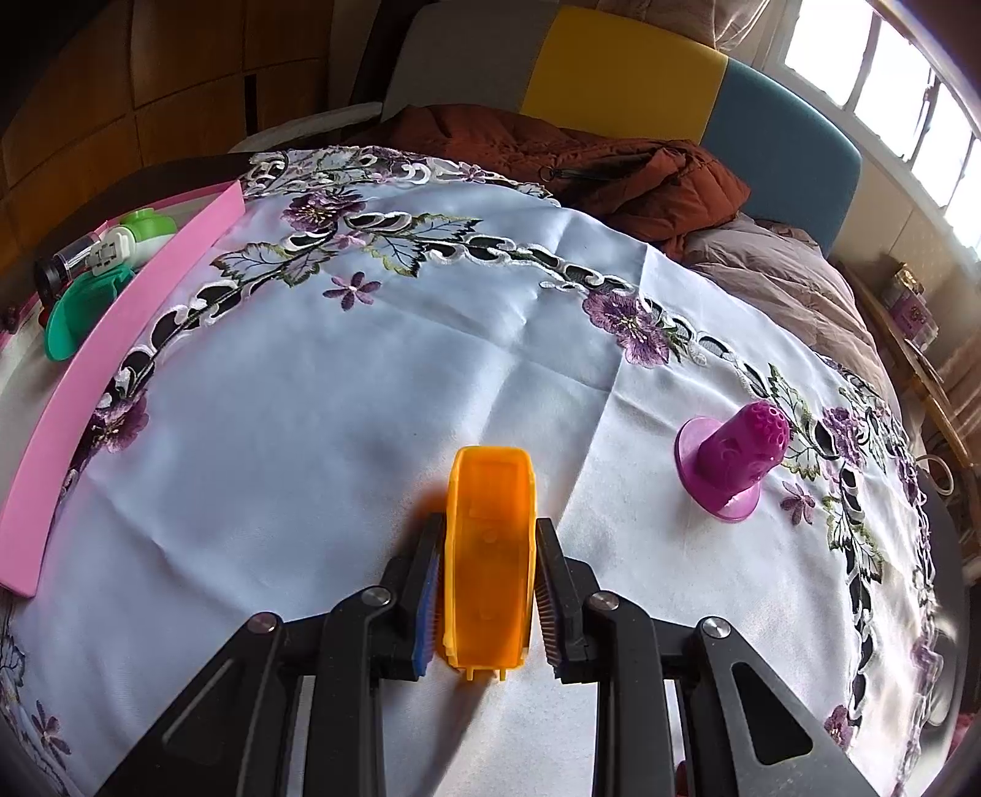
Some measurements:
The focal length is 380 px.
Prompt: Grasp planning: width of the orange plastic case (m)?
Response: 0.024 m

Prompt: Which of the orange plastic case and the cloth near (390, 311) is the camera farther from?
Response: the cloth

